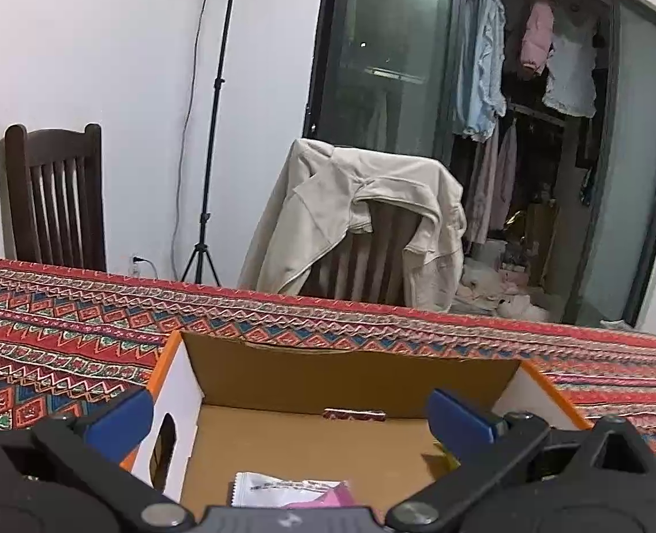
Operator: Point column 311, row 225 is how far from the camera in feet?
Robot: 3.7
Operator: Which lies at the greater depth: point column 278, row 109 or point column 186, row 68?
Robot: point column 278, row 109
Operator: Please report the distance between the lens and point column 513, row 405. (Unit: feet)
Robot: 1.2
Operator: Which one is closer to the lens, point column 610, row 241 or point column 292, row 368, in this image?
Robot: point column 292, row 368
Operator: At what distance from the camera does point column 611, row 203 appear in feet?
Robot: 7.1
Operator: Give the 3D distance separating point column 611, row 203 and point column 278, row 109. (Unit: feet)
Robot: 6.5
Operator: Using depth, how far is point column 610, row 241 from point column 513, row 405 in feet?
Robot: 8.1
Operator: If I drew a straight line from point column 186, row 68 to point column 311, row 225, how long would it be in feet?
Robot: 3.0
